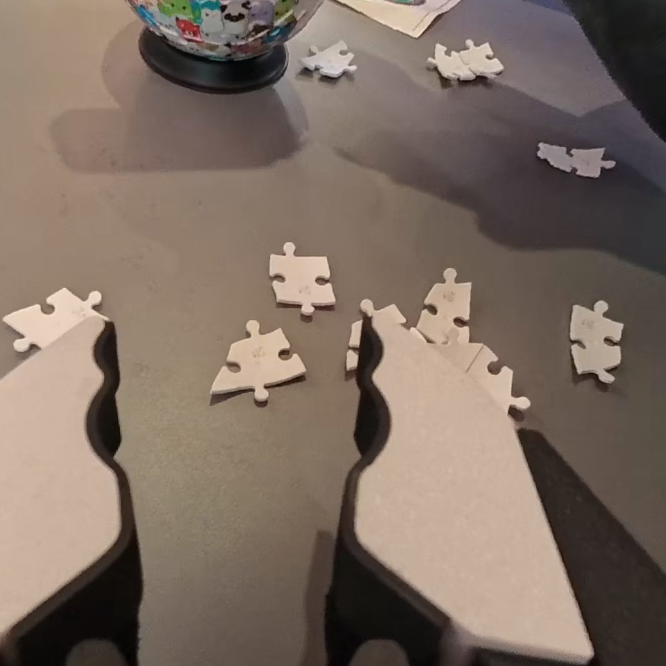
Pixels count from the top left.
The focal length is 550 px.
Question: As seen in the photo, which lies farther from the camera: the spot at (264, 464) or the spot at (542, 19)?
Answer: The spot at (542, 19)

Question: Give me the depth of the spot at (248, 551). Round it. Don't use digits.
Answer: Eighteen centimetres

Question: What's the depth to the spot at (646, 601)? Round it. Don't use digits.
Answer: Seven centimetres

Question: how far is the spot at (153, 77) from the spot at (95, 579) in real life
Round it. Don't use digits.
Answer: Thirty-two centimetres

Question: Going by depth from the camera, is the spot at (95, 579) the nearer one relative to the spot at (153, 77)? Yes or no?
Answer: Yes

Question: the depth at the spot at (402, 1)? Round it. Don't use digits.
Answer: Forty-two centimetres

